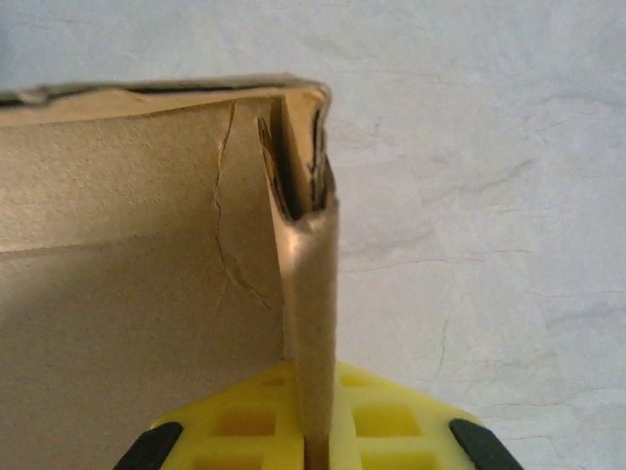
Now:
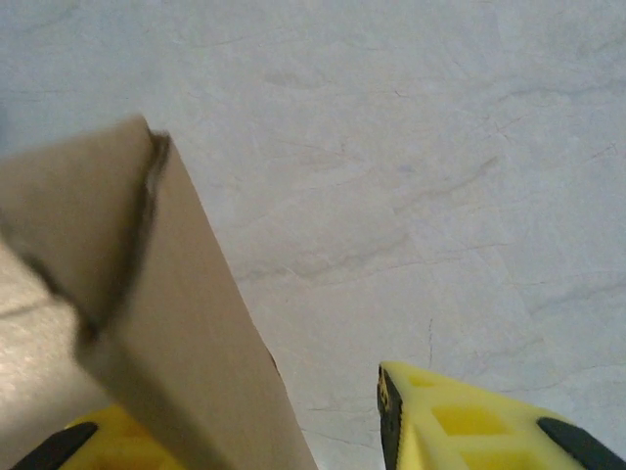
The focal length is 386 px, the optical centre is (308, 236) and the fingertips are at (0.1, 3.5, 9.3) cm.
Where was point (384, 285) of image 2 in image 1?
[403, 280]
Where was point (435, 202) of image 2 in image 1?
[465, 198]
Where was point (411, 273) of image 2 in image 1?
[431, 270]
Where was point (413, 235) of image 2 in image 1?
[438, 230]
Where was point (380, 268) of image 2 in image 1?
[401, 261]
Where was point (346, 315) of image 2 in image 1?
[360, 307]
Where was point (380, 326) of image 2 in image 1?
[393, 323]
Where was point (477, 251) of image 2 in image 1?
[502, 255]
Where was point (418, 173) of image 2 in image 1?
[450, 166]
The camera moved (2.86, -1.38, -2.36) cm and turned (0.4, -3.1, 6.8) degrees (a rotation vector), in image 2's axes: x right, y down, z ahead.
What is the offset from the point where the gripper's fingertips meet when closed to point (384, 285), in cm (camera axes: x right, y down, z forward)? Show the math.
Match in image 1: (403, 280)
Lens distortion: small
Corrected for the turn = (403, 280) rotated by (-0.4, 3.1, -6.8) degrees = (430, 270)
Parallax in x = 430 - 384 = 46 px
Pixels from centre = 430 - 308 = 122 px
Depth = (focal length × move right - pixels from centre × move ahead) / parallax = (386 × 2.86 - 122 × (-2.36)) / 46 = (1103.96 - (-287.92)) / 46 = 1391.88 / 46 = 30.3 cm
Right of the camera = (x - centre x) × depth / focal length = (384 - 308) × 30.3 / 386 = 6.0 cm
Down from the camera = (y - centre y) × depth / focal length = (285 - 236) × 30.3 / 386 = 3.8 cm
From the fingertips = (right, down, depth) - fingertips = (6.0, 3.8, 30.3) - (0.1, 3.5, 9.3) = (5.9, 0.3, 21.0) cm
Is that point where the fingertips would close? no
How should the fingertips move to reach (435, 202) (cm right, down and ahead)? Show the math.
Match in image 1: (465, 198)
Lens distortion: small
Corrected for the turn = (465, 198) rotated by (-0.4, 3.1, -6.8) degrees = (484, 180)
Parallax in x = 484 - 435 = 49 px
Pixels from centre = 484 - 308 = 176 px
Depth = (focal length × move right - pixels from centre × move ahead) / parallax = (386 × 2.86 - 176 × (-2.36)) / 49 = (1103.96 - (-415.36)) / 49 = 1519.32 / 49 = 31.0 cm
Right of the camera = (x - centre x) × depth / focal length = (435 - 308) × 31.0 / 386 = 10.2 cm
Down from the camera = (y - centre y) × depth / focal length = (202 - 236) × 31.0 / 386 = -2.7 cm
From the fingertips = (right, down, depth) - fingertips = (10.2, -2.7, 31.0) - (0.1, 3.5, 9.3) = (10.1, -6.2, 21.7) cm
Is that point where the fingertips would close? no
